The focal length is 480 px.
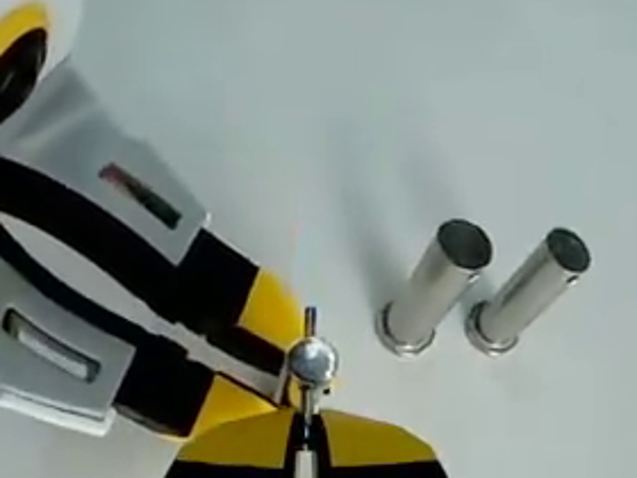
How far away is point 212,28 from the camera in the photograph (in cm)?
30.8

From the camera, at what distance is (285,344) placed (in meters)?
0.144

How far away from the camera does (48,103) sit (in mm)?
113

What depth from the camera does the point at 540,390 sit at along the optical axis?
19.3cm

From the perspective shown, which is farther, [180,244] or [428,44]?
[428,44]

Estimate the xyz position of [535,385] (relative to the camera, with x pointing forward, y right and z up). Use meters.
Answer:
(0.193, 0.097, -0.067)

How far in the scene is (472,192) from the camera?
0.254m

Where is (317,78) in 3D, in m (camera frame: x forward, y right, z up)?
(0.290, 0.000, 0.100)

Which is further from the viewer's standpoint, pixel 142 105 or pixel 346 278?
pixel 142 105

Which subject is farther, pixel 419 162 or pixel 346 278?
pixel 419 162

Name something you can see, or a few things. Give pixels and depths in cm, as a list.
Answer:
- thin cotter pin [308, 424]: 11.7 cm

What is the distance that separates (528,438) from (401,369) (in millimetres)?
65

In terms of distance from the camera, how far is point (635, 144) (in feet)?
1.048

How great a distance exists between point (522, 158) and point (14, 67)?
28.1cm

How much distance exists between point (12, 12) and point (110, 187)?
0.071 metres

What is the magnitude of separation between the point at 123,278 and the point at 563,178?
261mm

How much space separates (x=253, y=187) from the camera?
23.1 centimetres

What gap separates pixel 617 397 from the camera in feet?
0.638
